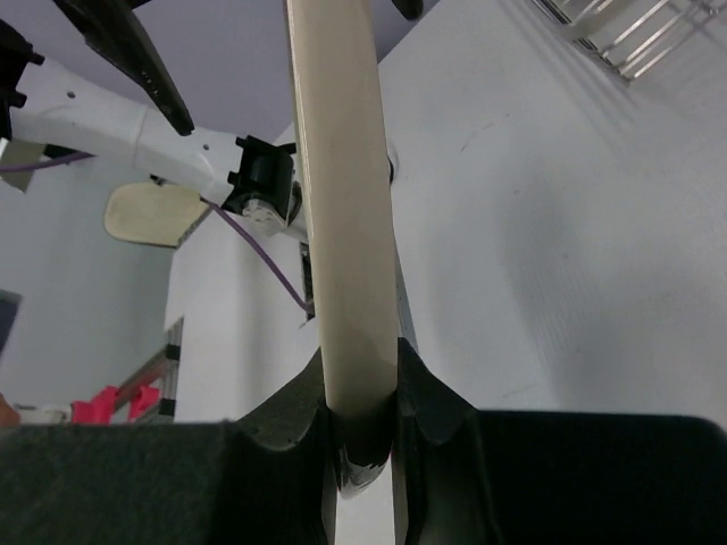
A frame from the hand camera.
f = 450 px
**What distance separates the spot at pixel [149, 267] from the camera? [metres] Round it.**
2.56

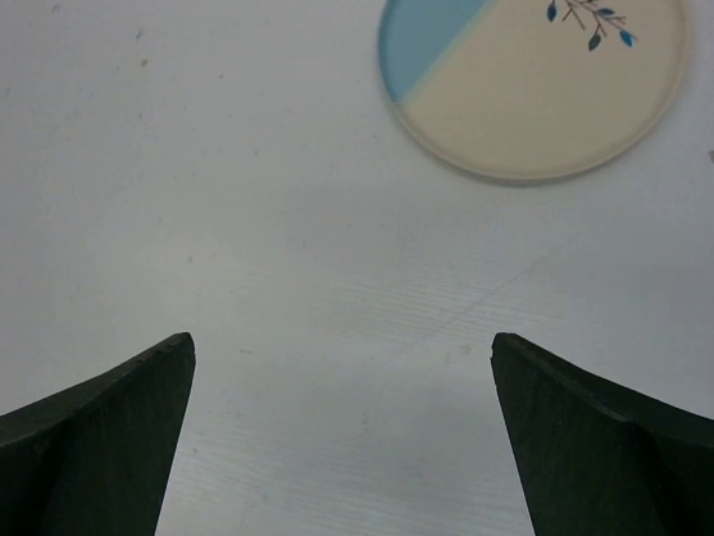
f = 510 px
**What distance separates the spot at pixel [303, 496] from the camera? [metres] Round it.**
0.33

